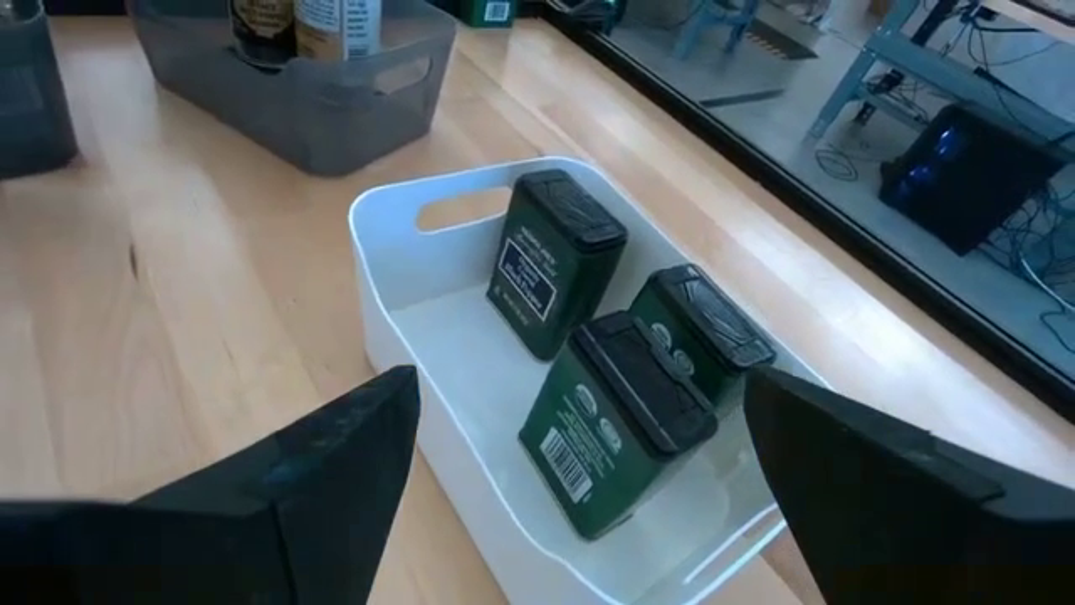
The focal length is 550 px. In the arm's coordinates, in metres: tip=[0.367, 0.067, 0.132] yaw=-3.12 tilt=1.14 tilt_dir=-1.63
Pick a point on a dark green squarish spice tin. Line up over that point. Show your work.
Dark green squarish spice tin: at (561, 237)
Where the gripper would land: (518, 554)
Error right in the picture ≈ 0.013 m
Error up in the picture ≈ 0.132 m
Picture right, in the arm's axes = (cos(yaw), sin(yaw)) = (cos(-3.12), sin(-3.12)) = (-1.000, -0.022)
Picture up, in the arm's axes = (-sin(yaw), cos(yaw)) = (0.022, -1.000)
Move = error right * picture right + error up * picture up = 0.013 * (-1.000, -0.022) + 0.132 * (0.022, -1.000) = (-0.010, -0.132) m
New position = tip + move = (0.367, 0.067) + (-0.010, -0.132) = (0.357, -0.065) m
Length of the move = sqrt((-0.010)^2 + (-0.132)^2) = 0.132 m
Lined up before moving (within 0.02 m)? 0.132 >= 0.02, so no
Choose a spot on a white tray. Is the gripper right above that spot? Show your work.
White tray: at (696, 531)
Where the gripper would land: (518, 554)
Error right in the picture ≈ 0.090 m
Error up in the picture ≈ 0.036 m
Picture right, in the arm's axes = (cos(yaw), sin(yaw)) = (cos(-3.12), sin(-3.12)) = (-1.000, -0.022)
Picture up, in the arm's axes = (-sin(yaw), cos(yaw)) = (0.022, -1.000)
Move = error right * picture right + error up * picture up = 0.090 * (-1.000, -0.022) + 0.036 * (0.022, -1.000) = (-0.089, -0.038) m
New position = tip + move = (0.367, 0.067) + (-0.089, -0.038) = (0.278, 0.029) m
Length of the move = sqrt((-0.089)^2 + (-0.038)^2) = 0.097 m
Lined up (within 0.02 m)? 0.097 >= 0.02, so no
